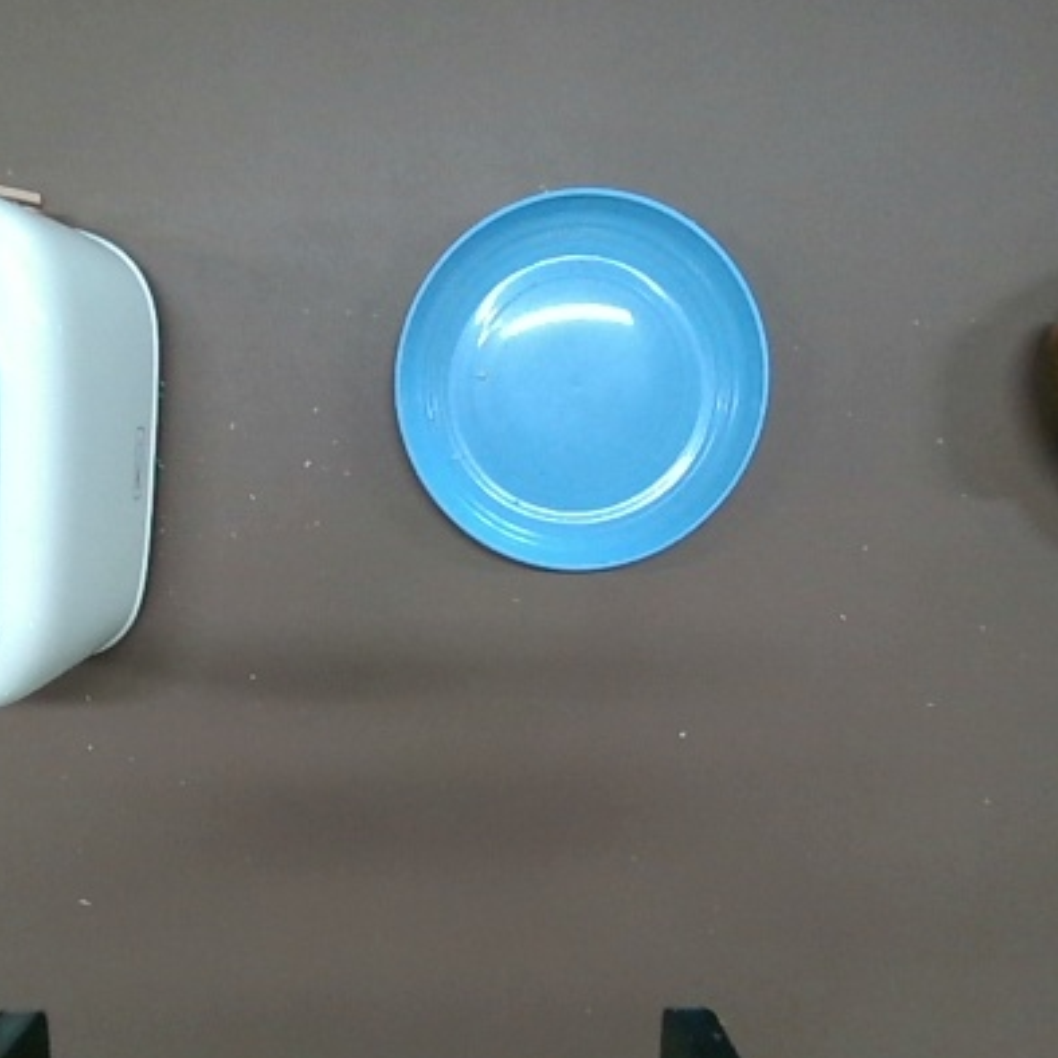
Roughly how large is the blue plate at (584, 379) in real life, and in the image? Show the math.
Real size ~ 19.8 cm
Edge pixels: (582, 189), (582, 570)
Size in pixels = 570 - 189 = 381 px
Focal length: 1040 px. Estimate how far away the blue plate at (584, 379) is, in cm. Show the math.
Distance = focal length * real size / size in pixels = 1040 * 19.8 / 381 = 54.0 cm
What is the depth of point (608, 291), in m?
0.554
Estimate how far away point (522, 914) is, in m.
0.642
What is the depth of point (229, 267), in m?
0.561
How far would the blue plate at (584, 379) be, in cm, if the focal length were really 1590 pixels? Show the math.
Distance = focal length * real size / size in pixels = 1590 * 19.8 / 381 = 82.6 cm
